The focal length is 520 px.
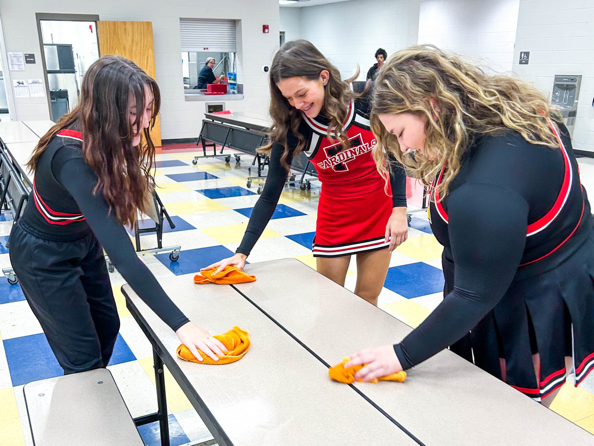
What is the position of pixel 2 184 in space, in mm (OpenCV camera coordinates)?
(-2995, -393, 5312)

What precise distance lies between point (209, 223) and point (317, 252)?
281 centimetres

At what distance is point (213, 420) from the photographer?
1.06 m

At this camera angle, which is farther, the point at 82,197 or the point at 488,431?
the point at 82,197

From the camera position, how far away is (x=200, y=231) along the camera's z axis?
15.0ft

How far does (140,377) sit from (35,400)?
944 millimetres

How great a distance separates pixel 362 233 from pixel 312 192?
159 inches

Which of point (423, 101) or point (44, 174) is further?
point (44, 174)

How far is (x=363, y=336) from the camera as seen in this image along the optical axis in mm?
1380

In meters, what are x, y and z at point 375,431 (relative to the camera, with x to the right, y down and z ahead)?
(0.15, 0.40, 1.01)

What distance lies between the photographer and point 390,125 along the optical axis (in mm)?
1139

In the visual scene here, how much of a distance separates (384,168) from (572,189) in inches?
19.6

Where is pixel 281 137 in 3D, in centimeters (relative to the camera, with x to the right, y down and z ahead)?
(-6, -32, 196)

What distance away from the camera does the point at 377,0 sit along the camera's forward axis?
13023mm

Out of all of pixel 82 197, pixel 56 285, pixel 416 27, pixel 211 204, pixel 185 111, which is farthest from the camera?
pixel 416 27

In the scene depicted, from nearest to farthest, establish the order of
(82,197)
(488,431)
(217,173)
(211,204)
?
1. (488,431)
2. (82,197)
3. (211,204)
4. (217,173)

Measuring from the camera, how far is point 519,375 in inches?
50.0

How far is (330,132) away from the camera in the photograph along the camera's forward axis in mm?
1900

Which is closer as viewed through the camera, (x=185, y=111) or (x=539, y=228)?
(x=539, y=228)

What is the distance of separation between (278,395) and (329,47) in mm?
15142

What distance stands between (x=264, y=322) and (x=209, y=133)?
6.42 m

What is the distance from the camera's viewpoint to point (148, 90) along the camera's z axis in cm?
145

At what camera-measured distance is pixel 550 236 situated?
1.16m
